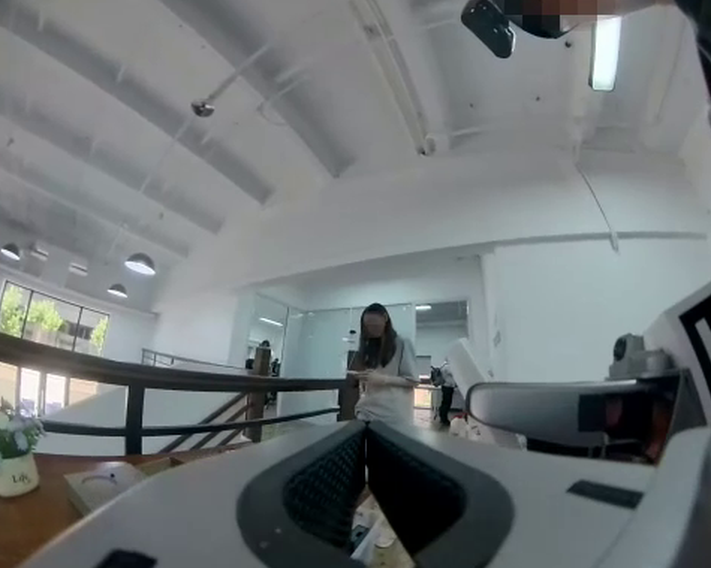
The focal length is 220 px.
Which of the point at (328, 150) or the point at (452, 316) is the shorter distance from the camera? the point at (328, 150)
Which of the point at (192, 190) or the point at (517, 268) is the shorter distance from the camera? the point at (517, 268)
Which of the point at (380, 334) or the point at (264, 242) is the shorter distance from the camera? the point at (380, 334)
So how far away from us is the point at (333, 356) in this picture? 4.2 m
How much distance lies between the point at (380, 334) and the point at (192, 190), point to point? 3.9 m
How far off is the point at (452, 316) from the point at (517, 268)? 2.8 m
